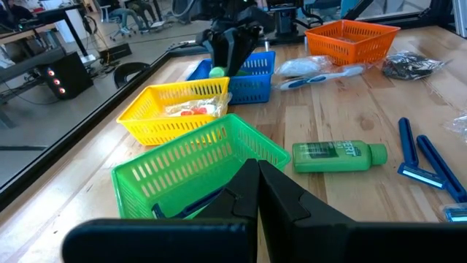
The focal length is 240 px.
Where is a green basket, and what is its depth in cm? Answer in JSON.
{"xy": [169, 177], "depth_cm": 28.4}
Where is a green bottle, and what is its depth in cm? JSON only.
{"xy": [339, 155], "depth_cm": 25.6}
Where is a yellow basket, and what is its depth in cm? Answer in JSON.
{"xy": [153, 130], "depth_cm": 35.0}
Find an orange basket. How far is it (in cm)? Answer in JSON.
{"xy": [362, 43], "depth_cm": 43.4}
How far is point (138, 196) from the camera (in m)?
0.267
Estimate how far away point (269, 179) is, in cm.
8.3
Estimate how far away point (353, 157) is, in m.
0.252
